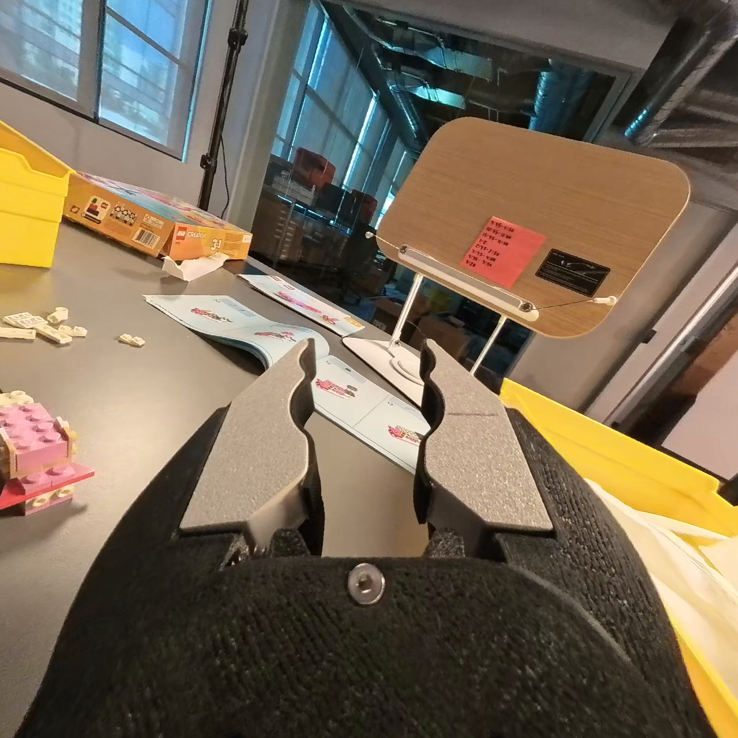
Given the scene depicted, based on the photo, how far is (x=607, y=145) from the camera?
2.789 m

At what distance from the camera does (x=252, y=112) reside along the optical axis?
2.895 meters

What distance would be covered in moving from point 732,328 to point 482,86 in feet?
11.202

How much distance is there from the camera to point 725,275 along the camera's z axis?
2.968 m

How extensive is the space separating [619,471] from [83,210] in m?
0.742

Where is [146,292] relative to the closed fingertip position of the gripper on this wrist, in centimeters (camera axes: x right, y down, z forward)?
(-26.6, -7.8, 21.6)

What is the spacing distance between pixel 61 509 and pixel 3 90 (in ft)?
10.792

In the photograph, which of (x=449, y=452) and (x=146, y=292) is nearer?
(x=449, y=452)

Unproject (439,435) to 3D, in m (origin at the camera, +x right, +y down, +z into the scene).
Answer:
(0.019, 0.018, 0.083)

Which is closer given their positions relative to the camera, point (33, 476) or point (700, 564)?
point (33, 476)

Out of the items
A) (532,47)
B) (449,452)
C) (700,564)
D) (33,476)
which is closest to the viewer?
(449,452)

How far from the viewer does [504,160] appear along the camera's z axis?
0.433 m

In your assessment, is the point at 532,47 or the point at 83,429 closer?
the point at 83,429

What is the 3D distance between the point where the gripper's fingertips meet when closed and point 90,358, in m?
0.226

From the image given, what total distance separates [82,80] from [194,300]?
3.221 metres

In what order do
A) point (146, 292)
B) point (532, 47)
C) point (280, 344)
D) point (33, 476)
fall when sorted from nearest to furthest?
point (33, 476) → point (280, 344) → point (146, 292) → point (532, 47)

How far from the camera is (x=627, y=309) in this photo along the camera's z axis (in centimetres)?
335.0

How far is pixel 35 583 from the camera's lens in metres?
0.119

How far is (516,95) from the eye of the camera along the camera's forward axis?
3.435m

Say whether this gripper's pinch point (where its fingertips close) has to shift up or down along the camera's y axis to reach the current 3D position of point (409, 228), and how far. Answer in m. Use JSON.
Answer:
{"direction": "up", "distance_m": 0.203}

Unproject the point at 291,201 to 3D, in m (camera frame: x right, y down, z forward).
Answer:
(-0.897, -1.944, 3.605)

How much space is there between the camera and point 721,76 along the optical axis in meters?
2.226

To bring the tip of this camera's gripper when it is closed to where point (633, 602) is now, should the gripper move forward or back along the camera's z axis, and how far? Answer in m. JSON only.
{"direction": "back", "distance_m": 0.102}

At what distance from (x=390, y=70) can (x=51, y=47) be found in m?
3.315

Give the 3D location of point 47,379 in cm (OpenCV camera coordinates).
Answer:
(-21.1, 0.7, 20.3)

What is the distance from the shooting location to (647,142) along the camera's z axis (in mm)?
2604

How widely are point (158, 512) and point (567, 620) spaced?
7.6 centimetres
